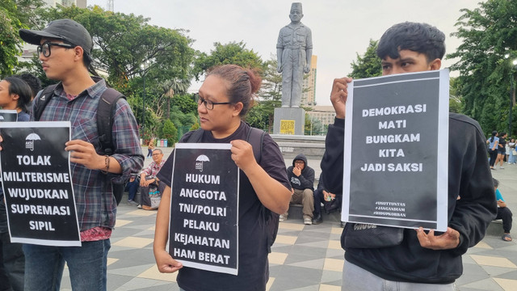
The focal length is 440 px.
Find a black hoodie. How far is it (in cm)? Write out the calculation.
Position in the image: (459, 210)
Endpoints: (360, 267), (486, 158)
Span in pixels = √((486 − 360)² + (267 − 158)²) = 167 px
Actual span ≈ 43.3 cm
Distance from the camera = focal length × actual span ÷ span in pixels = 440 × 43.3 ÷ 167 = 114.1 cm
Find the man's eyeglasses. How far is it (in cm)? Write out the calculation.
Position in the image: (48, 45)
Endpoints: (38, 50), (74, 46)
Span in pixels = √((74 − 38)² + (50 − 46)²) = 36 px
Actual span ≈ 12.2 cm
Distance from the camera = focal length × actual span ÷ span in pixels = 440 × 12.2 ÷ 36 = 149.1 cm
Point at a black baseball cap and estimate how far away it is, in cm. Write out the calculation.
Position in the image: (60, 33)
Endpoints: (19, 31), (90, 36)
Span in pixels = √((90 − 19)² + (36 − 31)²) = 71 px
Actual span ≈ 24.1 cm
Distance from the camera = focal length × actual span ÷ span in pixels = 440 × 24.1 ÷ 71 = 149.4 cm
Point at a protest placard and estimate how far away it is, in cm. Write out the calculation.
Position in the image: (397, 150)
Endpoints: (393, 225), (401, 74)
Span in pixels = √((401 − 393)² + (225 − 74)²) = 151 px
Actual span ≈ 39.4 cm
Distance from the camera = focal length × actual span ÷ span in pixels = 440 × 39.4 ÷ 151 = 114.8 cm
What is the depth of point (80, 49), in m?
1.504
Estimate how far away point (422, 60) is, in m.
1.173
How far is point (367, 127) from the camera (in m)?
1.191
